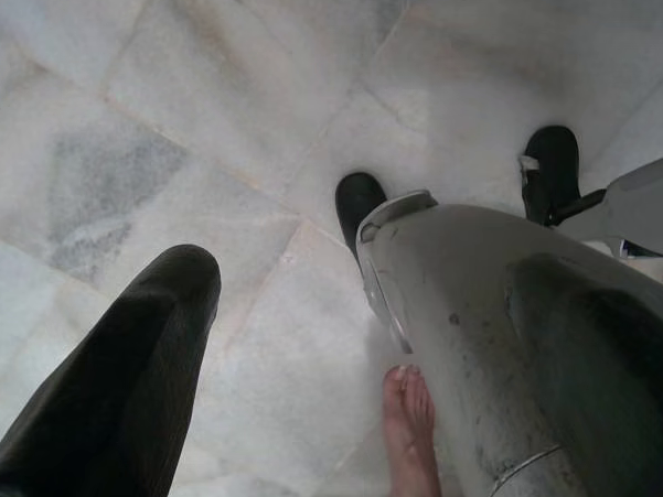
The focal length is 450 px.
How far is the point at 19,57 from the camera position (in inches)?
21.96

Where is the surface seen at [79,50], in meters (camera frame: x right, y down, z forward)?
(-0.313, -0.248, 0.555)

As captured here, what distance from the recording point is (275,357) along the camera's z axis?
0.641 metres

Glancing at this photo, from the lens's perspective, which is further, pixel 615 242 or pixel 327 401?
pixel 327 401

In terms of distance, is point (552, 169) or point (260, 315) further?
point (260, 315)

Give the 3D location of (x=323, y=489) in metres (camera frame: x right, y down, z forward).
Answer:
(-0.012, 0.366, 0.681)

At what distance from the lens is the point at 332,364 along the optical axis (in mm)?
643

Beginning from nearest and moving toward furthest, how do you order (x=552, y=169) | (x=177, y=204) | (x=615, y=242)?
1. (x=615, y=242)
2. (x=552, y=169)
3. (x=177, y=204)

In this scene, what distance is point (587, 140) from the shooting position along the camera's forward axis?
57.9 centimetres

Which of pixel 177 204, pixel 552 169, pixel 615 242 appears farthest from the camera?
pixel 177 204

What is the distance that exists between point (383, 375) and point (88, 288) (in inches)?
16.95

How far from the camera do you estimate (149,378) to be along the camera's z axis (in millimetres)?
63

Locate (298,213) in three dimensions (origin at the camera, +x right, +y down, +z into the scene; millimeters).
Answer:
(-44, -47, 597)

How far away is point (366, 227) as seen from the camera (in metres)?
0.379

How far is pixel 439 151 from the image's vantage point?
58.0 cm

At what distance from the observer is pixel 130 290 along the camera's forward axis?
77 millimetres

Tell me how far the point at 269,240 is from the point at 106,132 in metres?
0.250

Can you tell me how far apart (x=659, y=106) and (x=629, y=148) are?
0.196 ft

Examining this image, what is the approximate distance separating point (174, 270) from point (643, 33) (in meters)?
0.677

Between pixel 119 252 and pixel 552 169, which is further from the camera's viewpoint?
pixel 119 252

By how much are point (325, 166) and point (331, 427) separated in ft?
1.237

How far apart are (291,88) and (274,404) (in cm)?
44.0

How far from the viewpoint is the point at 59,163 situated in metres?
0.583
